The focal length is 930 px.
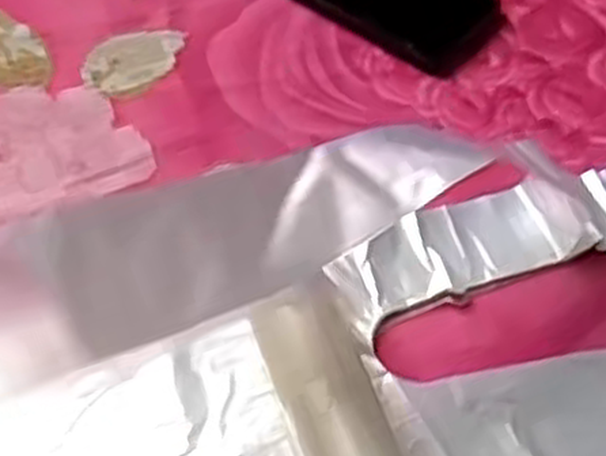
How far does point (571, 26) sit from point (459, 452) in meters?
0.30

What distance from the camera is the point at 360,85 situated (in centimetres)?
54.3

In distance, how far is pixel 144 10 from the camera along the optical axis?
1.890ft

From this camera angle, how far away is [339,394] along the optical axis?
37.8 centimetres

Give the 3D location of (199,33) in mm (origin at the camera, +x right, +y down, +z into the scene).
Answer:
(-60, -112, 564)

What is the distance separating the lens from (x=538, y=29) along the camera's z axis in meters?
0.58

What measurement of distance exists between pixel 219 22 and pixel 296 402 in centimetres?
27.1

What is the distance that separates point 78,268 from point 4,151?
0.762 feet

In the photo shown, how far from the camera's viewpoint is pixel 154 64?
0.55 m

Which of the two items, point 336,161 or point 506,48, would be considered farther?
point 506,48

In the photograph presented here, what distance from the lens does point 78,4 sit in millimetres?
580

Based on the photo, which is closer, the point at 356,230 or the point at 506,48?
the point at 356,230

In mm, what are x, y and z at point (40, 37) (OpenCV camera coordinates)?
(-150, -108, 562)

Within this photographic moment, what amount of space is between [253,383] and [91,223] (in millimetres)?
136

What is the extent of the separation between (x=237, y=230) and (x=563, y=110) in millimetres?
263

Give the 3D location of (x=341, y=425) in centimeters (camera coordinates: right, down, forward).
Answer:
(1.6, 8.0, 37.2)

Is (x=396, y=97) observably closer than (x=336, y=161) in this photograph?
No

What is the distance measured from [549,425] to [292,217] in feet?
0.49

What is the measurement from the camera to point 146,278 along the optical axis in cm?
31.0

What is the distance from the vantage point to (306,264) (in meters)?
0.36

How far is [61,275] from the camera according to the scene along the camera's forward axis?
0.946ft
